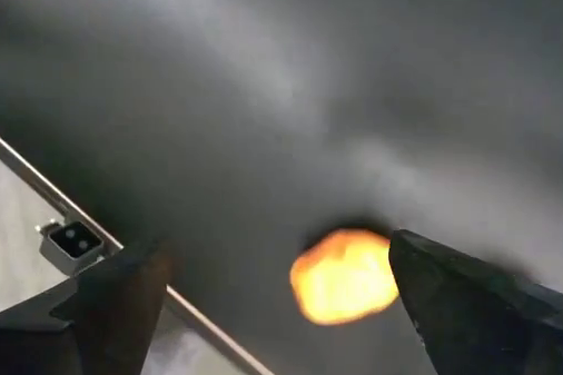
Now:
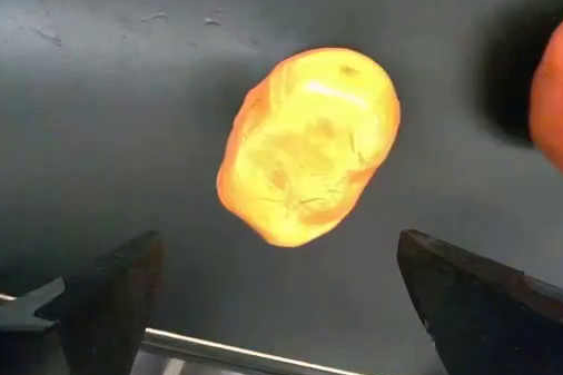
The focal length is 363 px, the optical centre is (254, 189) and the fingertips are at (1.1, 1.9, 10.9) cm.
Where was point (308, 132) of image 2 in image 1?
[353, 279]
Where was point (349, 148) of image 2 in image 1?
[368, 295]
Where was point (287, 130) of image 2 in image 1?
[344, 272]
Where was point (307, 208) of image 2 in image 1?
[335, 308]
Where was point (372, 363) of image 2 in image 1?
out of view
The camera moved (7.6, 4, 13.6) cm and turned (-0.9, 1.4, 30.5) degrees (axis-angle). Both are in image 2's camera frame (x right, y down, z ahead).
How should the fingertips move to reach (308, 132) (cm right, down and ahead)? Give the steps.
Same point in image 1: (353, 279)
Lens distortion: small
Without the rotation = (353, 279) rotated by (0.9, -1.4, -30.5) degrees = (374, 213)
Parallax in y = 213 − 132 = 81 px
Pixels from centre = 213 − 189 = 24 px
Depth = (focal length × move down − pixels from centre × move ahead) ÷ parallax = (363 × 4 − 24 × 13.6) ÷ 81 = (1452 − 326.4) ÷ 81 = 1125.6 ÷ 81 = 13.9 cm
Right of the camera = (x − centre x) × depth ÷ focal length = (308 − 254) × 13.9 ÷ 363 = 2.1 cm
Down from the camera = (y − centre y) × depth ÷ focal length = (132 − 189) × 13.9 ÷ 363 = -2.2 cm
From the fingertips = (right, down, depth) − fingertips = (2.1, -2.2, 13.9) − (1.1, 1.9, 10.9) = (1.0, -4.1, 3.0) cm
If I closed now, would that point be between the fingertips? no
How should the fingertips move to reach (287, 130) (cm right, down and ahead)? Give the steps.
Same point in image 1: (344, 272)
Lens distortion: small
Without the rotation = (344, 272) rotated by (0.9, -1.4, -30.5) degrees = (363, 211)
Parallax in y = 211 − 130 = 81 px
Pixels from centre = 211 − 189 = 22 px
Depth = (focal length × move down − pixels from centre × move ahead) ÷ parallax = (363 × 4 − 22 × 13.6) ÷ 81 = (1452 − 299.2) ÷ 81 = 1152.8 ÷ 81 = 14.2 cm
Right of the camera = (x − centre x) × depth ÷ focal length = (287 − 254) × 14.2 ÷ 363 = 1.3 cm
Down from the camera = (y − centre y) × depth ÷ focal length = (130 − 189) × 14.2 ÷ 363 = -2.3 cm
From the fingertips = (right, down, depth) − fingertips = (1.3, -2.3, 14.2) − (1.1, 1.9, 10.9) = (0.2, -4.2, 3.3) cm
If I closed now, would that point be between the fingertips? no
